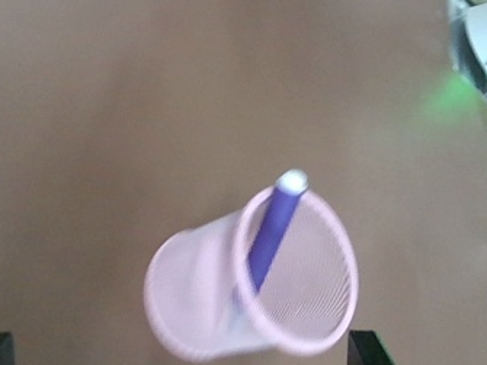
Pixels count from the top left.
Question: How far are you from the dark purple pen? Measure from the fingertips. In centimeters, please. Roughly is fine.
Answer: 14 cm.

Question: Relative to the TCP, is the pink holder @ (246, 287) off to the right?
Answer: Yes.

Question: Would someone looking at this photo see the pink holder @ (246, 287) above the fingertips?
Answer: Yes.

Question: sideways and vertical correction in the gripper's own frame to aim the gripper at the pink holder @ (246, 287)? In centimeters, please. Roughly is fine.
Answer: Right by 2 cm; down by 3 cm.

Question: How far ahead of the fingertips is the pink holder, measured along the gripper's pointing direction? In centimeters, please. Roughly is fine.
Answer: 12 cm.

